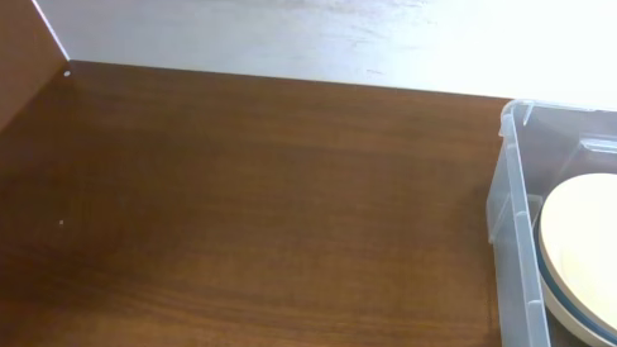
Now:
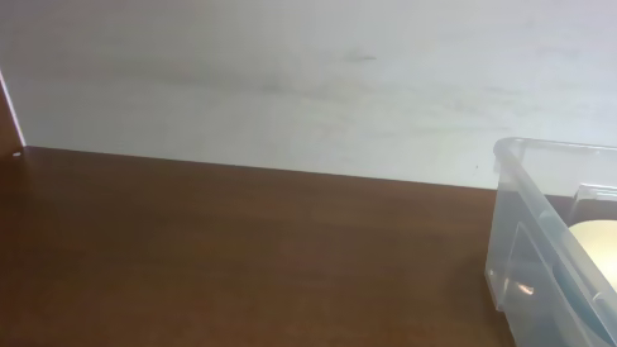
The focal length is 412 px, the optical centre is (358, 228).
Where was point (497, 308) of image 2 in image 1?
[489, 240]
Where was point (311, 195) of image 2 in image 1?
[338, 114]
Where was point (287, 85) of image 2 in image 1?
out of view
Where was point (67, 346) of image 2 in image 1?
[172, 278]
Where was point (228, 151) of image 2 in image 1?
[256, 63]
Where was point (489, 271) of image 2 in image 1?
[489, 206]
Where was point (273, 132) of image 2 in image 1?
[299, 45]
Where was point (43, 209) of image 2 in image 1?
[111, 143]
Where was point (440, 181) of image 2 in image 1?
[461, 91]
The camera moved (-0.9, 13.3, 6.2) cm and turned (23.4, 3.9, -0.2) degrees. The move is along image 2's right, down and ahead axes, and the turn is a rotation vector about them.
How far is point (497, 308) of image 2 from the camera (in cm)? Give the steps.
In image 1: (489, 240)
Lens distortion: small
Without the rotation = (489, 240) rotated by (-23.4, -3.9, 0.2) degrees = (470, 419)
Disparity in y = 419 - 308 = 111 px
Pixels from centre = 419 - 228 = 191 px
Depth = (focal length * move down - pixels from centre * move ahead) / disparity = (412 * 13.3 - 191 * 6.2) / 111 = (5479.6 - 1184.2) / 111 = 4295.4 / 111 = 38.7 cm
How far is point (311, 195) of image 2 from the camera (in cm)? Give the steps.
In image 1: (338, 114)
Lens distortion: small
Without the rotation = (338, 114) rotated by (-23.4, -3.9, 0.2) degrees = (310, 285)
Disparity in y = 285 - 195 = 90 px
Pixels from centre = 285 - 228 = 57 px
Depth = (focal length * move down - pixels from centre * move ahead) / disparity = (412 * 13.3 - 57 * 6.2) / 90 = (5479.6 - 353.4) / 90 = 5126.2 / 90 = 57.0 cm
